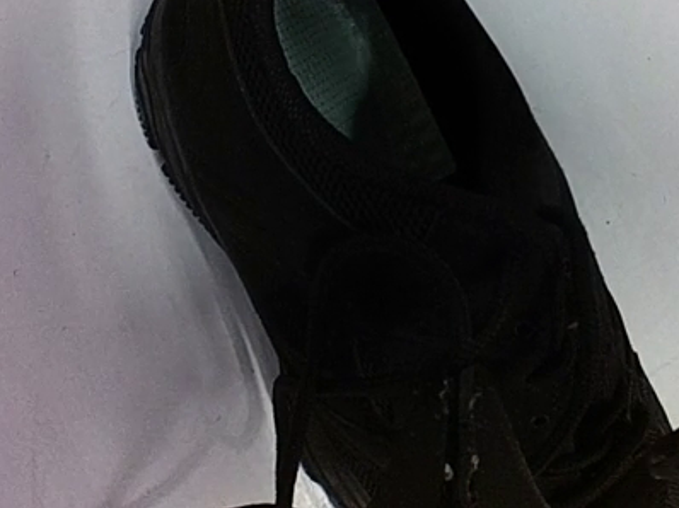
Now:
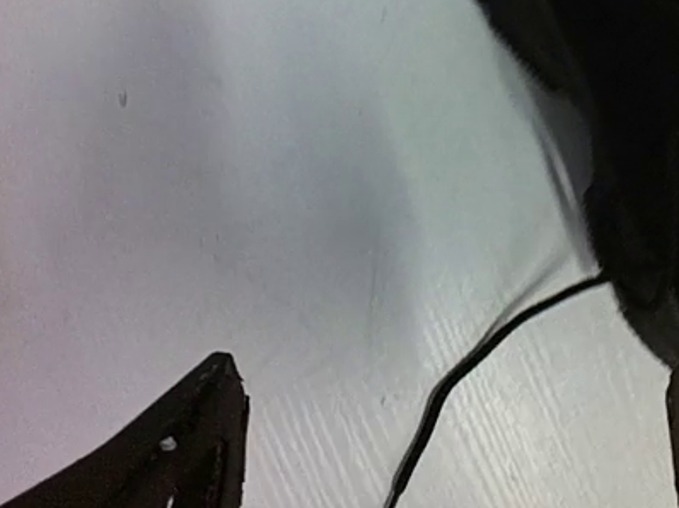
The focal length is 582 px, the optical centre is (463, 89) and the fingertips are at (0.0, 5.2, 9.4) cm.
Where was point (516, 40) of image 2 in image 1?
[185, 197]
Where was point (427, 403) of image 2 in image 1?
out of view
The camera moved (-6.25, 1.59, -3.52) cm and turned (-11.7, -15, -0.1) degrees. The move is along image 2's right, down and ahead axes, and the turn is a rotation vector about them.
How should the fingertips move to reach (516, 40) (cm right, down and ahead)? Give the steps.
In image 1: (185, 197)
Lens distortion: too large to triangulate
Depth ≈ 22.7 cm
Right of the camera = (x - centre x) · depth / focal length = (516 - 463) · 22.7 / 582 = 2.1 cm
Down from the camera = (y - centre y) · depth / focal length = (40 - 89) · 22.7 / 582 = -1.9 cm
From the fingertips = (right, down, depth) - fingertips = (2.1, -1.9, 22.7) - (0.0, 5.2, 9.4) = (2.1, -7.1, 13.3) cm
Between the fingers? no
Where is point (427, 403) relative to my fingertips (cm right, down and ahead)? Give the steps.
In image 1: out of view, so can't triangulate
Depth ≈ 20.0 cm
Right of the camera ≈ -1.4 cm
Down from the camera ≈ 12.0 cm
From the fingertips = (right, down, depth) - fingertips = (-1.4, 12.0, 20.0) - (0.0, 5.2, 9.4) = (-1.4, 6.8, 10.6) cm
Between the fingers? no
